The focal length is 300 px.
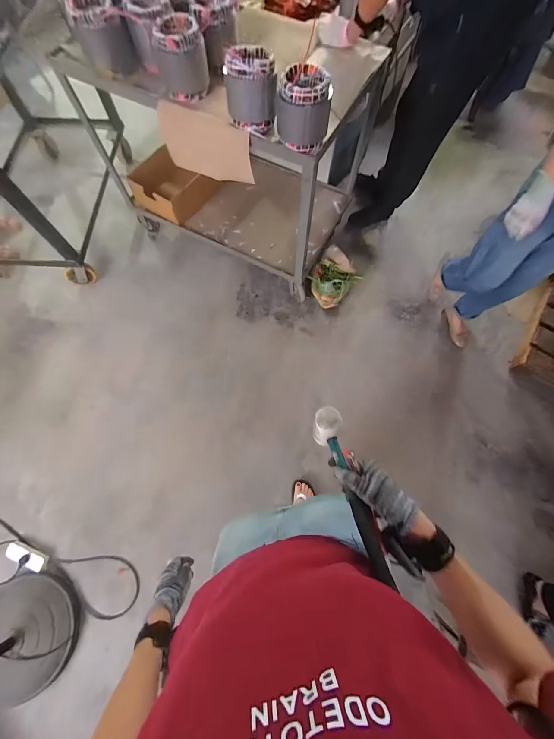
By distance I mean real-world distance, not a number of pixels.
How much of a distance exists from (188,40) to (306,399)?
129.6cm

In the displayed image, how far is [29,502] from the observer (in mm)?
1210

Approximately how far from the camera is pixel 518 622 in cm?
35.0

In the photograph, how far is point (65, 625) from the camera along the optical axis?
3.585 feet

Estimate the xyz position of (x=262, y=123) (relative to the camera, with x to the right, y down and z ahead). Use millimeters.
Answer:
(-44, -749, 905)

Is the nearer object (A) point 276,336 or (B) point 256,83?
(B) point 256,83

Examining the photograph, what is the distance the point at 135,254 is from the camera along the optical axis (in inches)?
69.73

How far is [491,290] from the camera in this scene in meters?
1.165

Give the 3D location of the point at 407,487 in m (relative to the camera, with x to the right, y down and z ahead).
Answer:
(0.708, 0.645, 1.617)

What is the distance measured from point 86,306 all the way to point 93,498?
95.0 centimetres

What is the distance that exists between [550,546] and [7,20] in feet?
9.630

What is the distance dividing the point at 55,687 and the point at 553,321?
2.676 meters

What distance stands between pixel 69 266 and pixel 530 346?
7.558 feet

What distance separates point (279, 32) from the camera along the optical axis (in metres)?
1.180

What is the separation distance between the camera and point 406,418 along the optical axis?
5.197 ft

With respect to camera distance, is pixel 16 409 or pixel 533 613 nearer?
pixel 533 613

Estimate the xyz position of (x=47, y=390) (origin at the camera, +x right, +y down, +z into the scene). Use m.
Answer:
(-1.139, 0.102, 1.475)

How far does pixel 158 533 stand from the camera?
1.240 metres

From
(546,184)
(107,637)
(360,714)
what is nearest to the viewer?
(360,714)

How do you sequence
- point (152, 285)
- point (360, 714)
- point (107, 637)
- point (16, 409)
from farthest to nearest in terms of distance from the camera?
point (152, 285)
point (16, 409)
point (107, 637)
point (360, 714)

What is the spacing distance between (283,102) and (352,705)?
1.158m

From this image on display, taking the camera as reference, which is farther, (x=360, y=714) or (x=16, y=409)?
(x=16, y=409)

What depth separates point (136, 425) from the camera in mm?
1388
